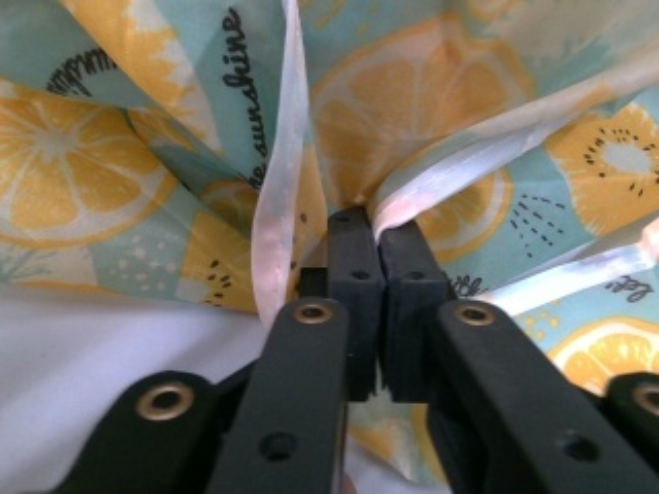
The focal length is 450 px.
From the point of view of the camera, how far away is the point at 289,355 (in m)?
0.065

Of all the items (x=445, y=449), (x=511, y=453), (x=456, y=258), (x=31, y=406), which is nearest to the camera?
(x=511, y=453)

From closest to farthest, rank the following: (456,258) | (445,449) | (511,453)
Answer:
(511,453) → (445,449) → (456,258)

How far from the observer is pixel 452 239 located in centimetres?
12.1

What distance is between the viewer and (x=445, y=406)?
0.073m

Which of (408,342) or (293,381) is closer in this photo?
(293,381)

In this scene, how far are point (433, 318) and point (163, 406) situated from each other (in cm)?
4.4

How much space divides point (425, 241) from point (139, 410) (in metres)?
0.064

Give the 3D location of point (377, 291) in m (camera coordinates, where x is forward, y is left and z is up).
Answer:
(0.082, -0.009, -0.008)

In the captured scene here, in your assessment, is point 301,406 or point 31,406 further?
point 31,406

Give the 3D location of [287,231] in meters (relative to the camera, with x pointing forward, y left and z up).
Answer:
(0.094, 0.009, 0.003)

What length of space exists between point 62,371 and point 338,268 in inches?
2.56

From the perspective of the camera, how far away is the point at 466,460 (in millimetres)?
67

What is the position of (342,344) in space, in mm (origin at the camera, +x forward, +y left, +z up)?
(67, -2, -15)

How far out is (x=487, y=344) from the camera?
0.067 metres

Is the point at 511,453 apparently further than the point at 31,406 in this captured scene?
No

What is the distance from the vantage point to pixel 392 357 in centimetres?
8.3

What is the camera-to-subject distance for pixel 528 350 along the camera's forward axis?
2.59 inches

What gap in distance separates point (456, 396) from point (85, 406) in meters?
0.077

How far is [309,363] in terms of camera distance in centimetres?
6.4

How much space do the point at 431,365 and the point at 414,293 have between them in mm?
13

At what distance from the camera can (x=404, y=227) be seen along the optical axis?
10.4 centimetres

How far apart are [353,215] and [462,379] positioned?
2.21 inches
